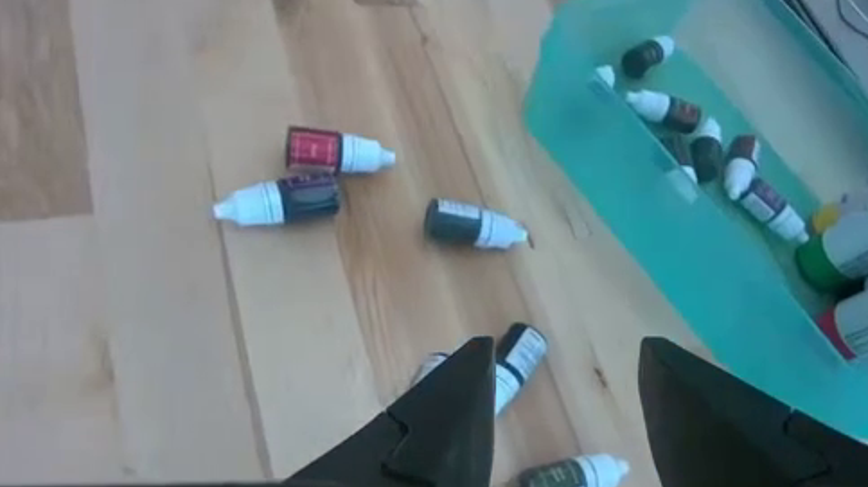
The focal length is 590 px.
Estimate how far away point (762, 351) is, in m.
0.278
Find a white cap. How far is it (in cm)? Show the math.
Location: (252, 207)
Edge pixels: (214, 206), (280, 202)
Size in pixels = √((280 − 214)² + (206 − 202)²) = 66 px
Actual size ≈ 2.6 cm
Depth = focal length × actual size / size in pixels = 590 × 2.6 / 66 = 23.2 cm
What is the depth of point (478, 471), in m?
0.085
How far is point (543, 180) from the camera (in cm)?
31.7
